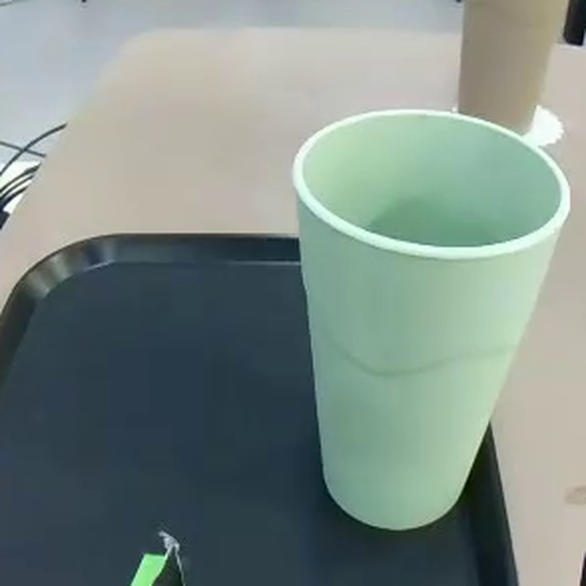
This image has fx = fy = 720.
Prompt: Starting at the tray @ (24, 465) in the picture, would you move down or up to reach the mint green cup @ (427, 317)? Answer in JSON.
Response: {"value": "up"}

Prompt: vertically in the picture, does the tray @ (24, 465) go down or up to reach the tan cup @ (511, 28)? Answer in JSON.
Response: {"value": "up"}

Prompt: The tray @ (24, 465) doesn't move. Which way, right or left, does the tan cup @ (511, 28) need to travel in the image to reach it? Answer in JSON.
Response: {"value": "left"}

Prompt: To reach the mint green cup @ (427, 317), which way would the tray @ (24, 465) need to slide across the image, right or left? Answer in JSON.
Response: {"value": "right"}

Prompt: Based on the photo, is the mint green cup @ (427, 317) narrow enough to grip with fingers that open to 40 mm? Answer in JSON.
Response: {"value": false}

